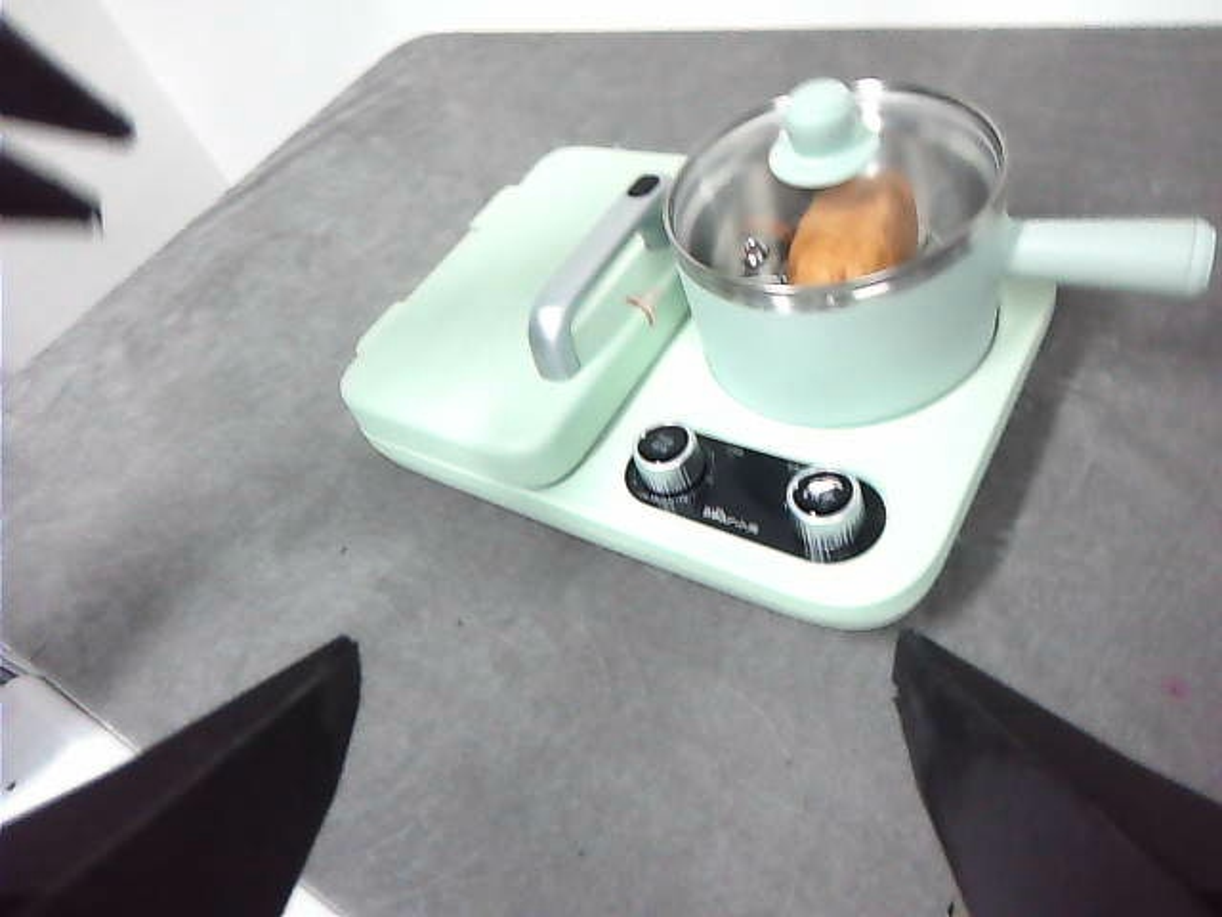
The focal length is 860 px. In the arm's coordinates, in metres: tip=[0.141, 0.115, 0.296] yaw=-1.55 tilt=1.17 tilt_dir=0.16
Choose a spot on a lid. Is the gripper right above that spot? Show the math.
Lid: at (739, 195)
Going straight down, the gripper lands: below the image
Error right in the image ≈ 0.018 m
Error up in the image ≈ 0.338 m
Image right, in the arm's axes = (cos(yaw), sin(yaw)) = (cos(-1.55), sin(-1.55)) = (0.021, -1.000)
Image up, in the arm's axes = (-sin(yaw), cos(yaw)) = (1.000, 0.021)
Move = error right × image right + error up × image up = 0.018 × (0.021, -1.000) + 0.338 × (1.000, 0.021) = (0.338, -0.011) m
Goal = tip + move = (0.141, 0.115) + (0.338, -0.011) = (0.479, 0.104) m
Distance to move = √(0.338² + (-0.011)²) = 0.338 m
Lined up (within 0.02 m)? 0.338 ≥ 0.02, so no
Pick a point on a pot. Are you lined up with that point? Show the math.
Pot: at (854, 352)
Going straight down, the gripper lands: below the image
Error right in the image ≈ 0.054 m
Error up in the image ≈ 0.238 m
Image right, in the arm's axes = (cos(yaw), sin(yaw)) = (cos(-1.55), sin(-1.55)) = (0.021, -1.000)
Image up, in the arm's axes = (-sin(yaw), cos(yaw)) = (1.000, 0.021)
Move = error right × image right + error up × image up = 0.054 × (0.021, -1.000) + 0.238 × (1.000, 0.021) = (0.239, -0.049) m
Goal = tip + move = (0.141, 0.115) + (0.239, -0.049) = (0.380, 0.066) m
Distance to move = √(0.239² + (-0.049)²) = 0.244 m
Lined up (within 0.02 m)? 0.244 ≥ 0.02, so no
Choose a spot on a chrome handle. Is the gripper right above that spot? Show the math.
Chrome handle: at (634, 211)
Going straight down, the gripper lands: below the image
Error right in the image ≈ -0.039 m
Error up in the image ≈ 0.359 m
Image right, in the arm's axes = (cos(yaw), sin(yaw)) = (cos(-1.55), sin(-1.55)) = (0.021, -1.000)
Image up, in the arm's axes = (-sin(yaw), cos(yaw)) = (1.000, 0.021)
Move = error right × image right + error up × image up = -0.039 × (0.021, -1.000) + 0.359 × (1.000, 0.021) = (0.358, 0.047) m
Goal = tip + move = (0.141, 0.115) + (0.358, 0.047) = (0.499, 0.162) m
Distance to move = √(0.358² + 0.047²) = 0.361 m
Lined up (within 0.02 m)? 0.361 ≥ 0.02, so no
